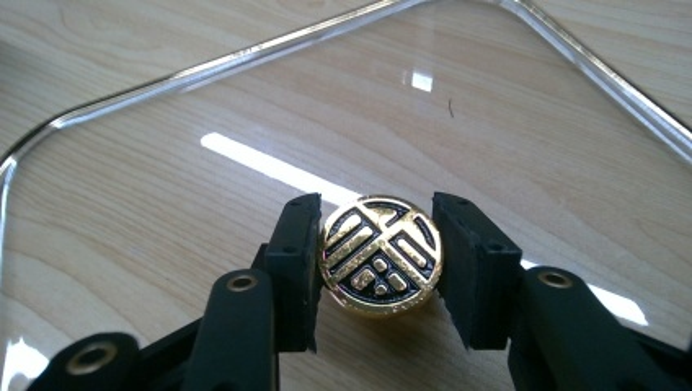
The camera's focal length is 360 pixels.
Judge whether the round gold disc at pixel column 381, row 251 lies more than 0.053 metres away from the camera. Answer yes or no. Yes
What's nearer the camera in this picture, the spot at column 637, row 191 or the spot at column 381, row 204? the spot at column 381, row 204
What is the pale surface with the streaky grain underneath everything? A wood-grain tabletop
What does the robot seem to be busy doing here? Gripping a small round object
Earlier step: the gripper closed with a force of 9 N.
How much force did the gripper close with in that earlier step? The gripper closed with a force of 9 N.
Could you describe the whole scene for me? Two black gripper fingers hold a round gold and black piece with a raised geometric design. Below is a light wood-grain surface with bright reflections on it, and a shiny, clear-looking raised edge runs around the area.
